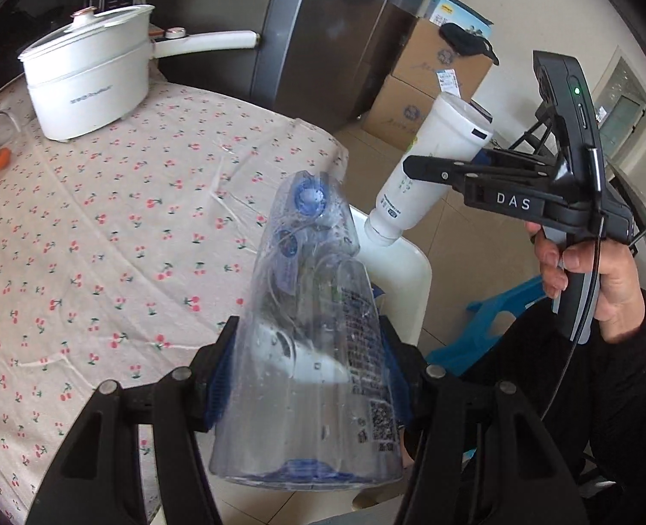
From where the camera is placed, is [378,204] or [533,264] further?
[533,264]

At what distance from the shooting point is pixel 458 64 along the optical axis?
68.7 centimetres

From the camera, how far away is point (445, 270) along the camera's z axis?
78.5cm

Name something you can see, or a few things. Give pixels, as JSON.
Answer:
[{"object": "clear plastic bottle", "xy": [314, 350]}]

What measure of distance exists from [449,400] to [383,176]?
946mm

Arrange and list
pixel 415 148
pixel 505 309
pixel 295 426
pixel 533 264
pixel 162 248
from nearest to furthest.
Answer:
1. pixel 295 426
2. pixel 415 148
3. pixel 162 248
4. pixel 505 309
5. pixel 533 264

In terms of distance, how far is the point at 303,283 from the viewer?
104 mm

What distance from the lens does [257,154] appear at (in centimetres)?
30.5

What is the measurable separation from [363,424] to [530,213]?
0.13 m

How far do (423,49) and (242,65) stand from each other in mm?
712

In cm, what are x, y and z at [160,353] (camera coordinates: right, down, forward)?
(-12.8, 7.4, 17.2)

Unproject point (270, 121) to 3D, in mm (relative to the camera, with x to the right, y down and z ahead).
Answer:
(-78, -217, 359)

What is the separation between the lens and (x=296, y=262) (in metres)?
0.11

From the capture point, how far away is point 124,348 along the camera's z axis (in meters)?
0.16

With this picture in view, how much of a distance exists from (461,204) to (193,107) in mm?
1078

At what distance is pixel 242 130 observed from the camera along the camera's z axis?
1.084 feet

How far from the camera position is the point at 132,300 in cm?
18.4

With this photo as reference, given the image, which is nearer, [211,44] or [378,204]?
[378,204]
